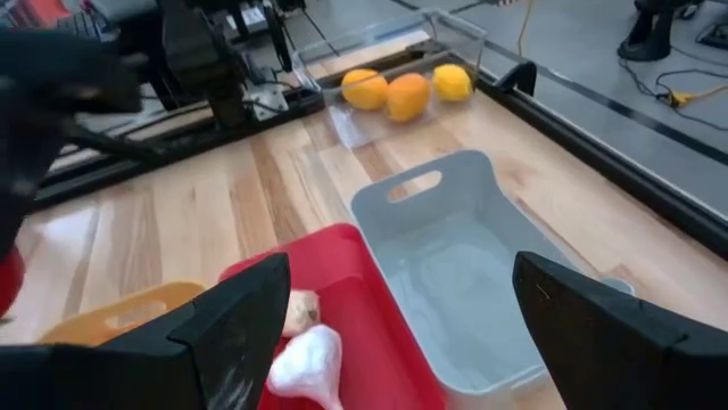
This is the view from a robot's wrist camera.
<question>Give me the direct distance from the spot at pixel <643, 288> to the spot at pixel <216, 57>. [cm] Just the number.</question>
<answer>53.1</answer>
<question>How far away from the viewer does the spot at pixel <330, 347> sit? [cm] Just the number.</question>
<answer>27.0</answer>
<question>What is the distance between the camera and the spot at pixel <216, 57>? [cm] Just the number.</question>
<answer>47.8</answer>
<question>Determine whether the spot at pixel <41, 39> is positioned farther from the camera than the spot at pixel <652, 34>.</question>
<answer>No</answer>
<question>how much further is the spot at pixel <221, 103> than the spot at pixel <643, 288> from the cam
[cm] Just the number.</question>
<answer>23.1</answer>
